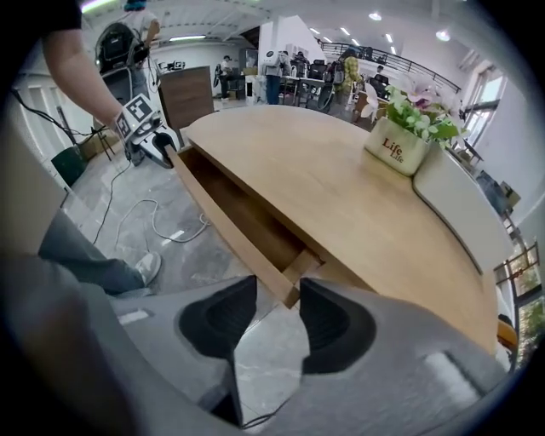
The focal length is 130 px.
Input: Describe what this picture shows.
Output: A gripper is near an open, empty drawer in a light wooden table with a flower pot on top, while a person stands on the left and others are in the background of a large workspace.
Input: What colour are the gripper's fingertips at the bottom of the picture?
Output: Black
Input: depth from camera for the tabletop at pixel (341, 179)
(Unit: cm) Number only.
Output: 14.3
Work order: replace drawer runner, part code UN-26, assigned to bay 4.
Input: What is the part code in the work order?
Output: The part code in the work order is UN-26.
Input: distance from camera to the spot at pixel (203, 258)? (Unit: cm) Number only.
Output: 50.8
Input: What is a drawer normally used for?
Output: A drawer is used for storing things inside a piece of furniture.
